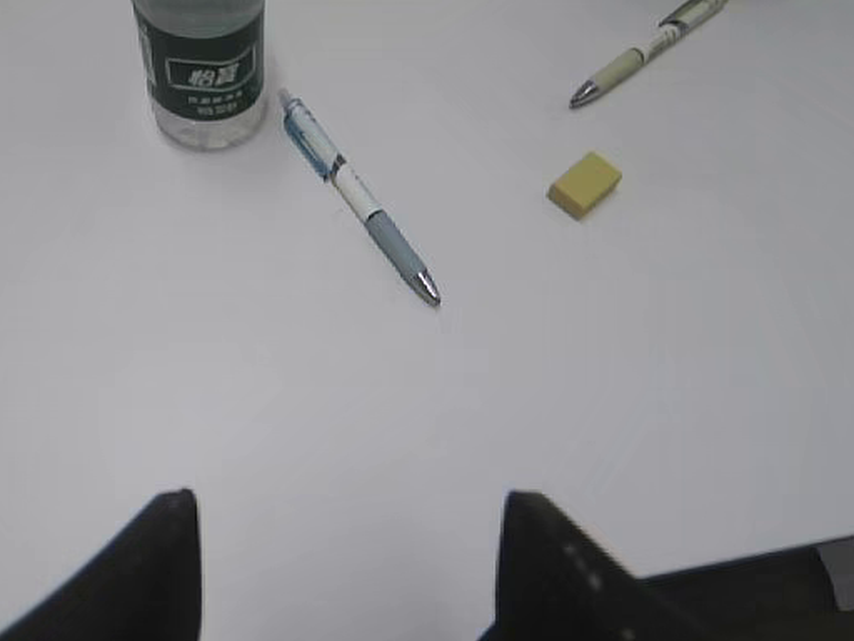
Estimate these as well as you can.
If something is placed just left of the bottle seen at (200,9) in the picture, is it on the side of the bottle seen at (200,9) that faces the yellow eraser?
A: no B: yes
A

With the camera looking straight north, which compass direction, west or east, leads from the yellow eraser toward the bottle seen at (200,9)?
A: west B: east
A

